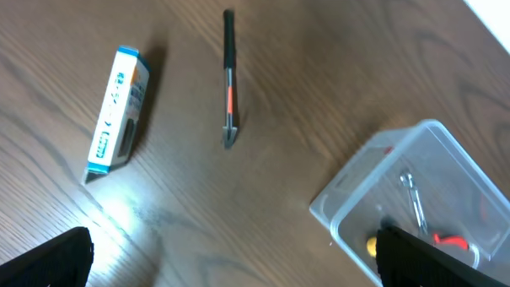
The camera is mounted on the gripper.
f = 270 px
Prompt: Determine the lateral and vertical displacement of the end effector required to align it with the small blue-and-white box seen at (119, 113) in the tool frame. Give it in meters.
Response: Left 0.127 m / down 0.025 m.

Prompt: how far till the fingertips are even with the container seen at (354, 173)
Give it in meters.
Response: 0.227 m.

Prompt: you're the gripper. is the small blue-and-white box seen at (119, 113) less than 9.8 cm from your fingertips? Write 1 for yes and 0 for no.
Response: 0

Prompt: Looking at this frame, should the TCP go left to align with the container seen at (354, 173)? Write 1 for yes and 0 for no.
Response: 0

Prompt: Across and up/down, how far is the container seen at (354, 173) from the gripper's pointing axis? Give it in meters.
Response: Right 0.144 m / down 0.117 m.

